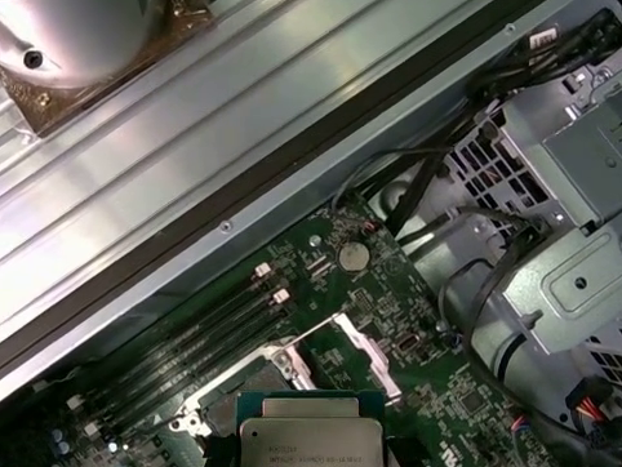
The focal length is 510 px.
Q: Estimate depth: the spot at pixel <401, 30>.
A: Maybe 15.2in.
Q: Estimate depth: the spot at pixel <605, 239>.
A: Maybe 10.6in.
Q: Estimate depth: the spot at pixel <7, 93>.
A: Maybe 14.8in.
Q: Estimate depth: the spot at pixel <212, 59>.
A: Maybe 15.0in.
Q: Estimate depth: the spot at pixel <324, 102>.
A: Maybe 14.8in.
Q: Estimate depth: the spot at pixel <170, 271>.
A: Maybe 7.6in.
